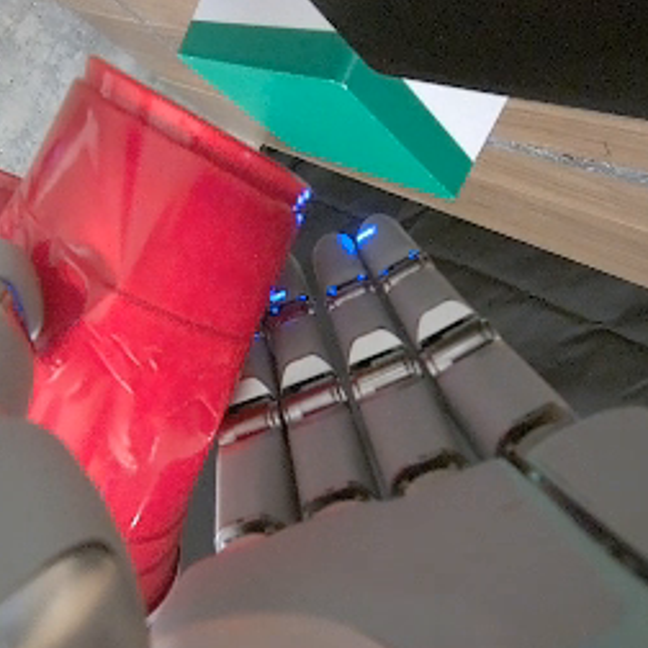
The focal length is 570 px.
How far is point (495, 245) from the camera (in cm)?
71.9
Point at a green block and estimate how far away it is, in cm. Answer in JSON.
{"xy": [348, 114], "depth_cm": 28.1}
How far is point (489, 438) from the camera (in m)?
0.087
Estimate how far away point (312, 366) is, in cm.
11.9
